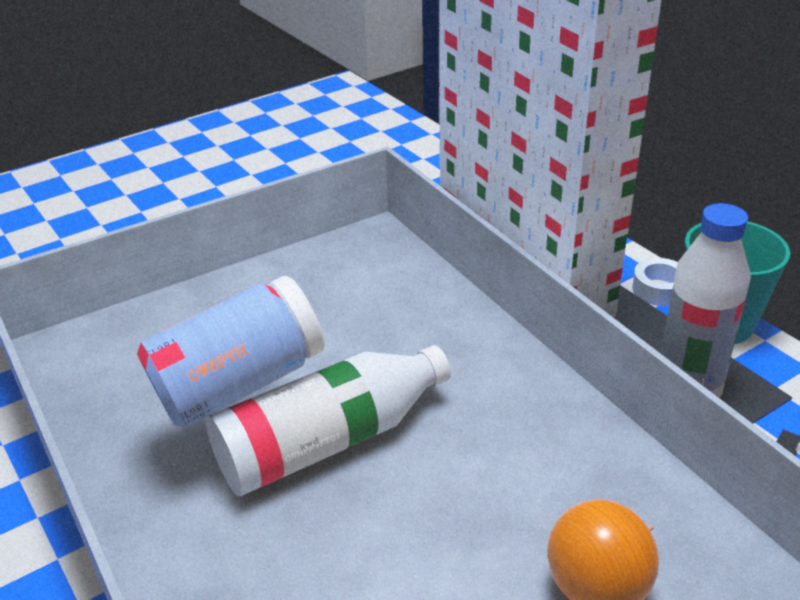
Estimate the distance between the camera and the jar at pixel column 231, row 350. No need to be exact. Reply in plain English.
Its depth is about 63 centimetres.
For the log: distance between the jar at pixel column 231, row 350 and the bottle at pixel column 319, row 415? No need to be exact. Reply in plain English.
Approximately 8 centimetres.
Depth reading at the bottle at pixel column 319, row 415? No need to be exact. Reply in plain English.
The bottle at pixel column 319, row 415 sits about 66 centimetres away.
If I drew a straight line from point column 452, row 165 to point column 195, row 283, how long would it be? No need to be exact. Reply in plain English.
roughly 27 centimetres
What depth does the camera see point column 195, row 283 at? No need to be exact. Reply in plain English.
Point column 195, row 283 sits about 88 centimetres away.
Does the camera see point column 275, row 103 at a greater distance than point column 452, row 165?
yes
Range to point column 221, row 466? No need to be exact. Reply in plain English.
Roughly 68 centimetres.
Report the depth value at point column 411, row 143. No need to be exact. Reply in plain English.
I'd say 110 centimetres.
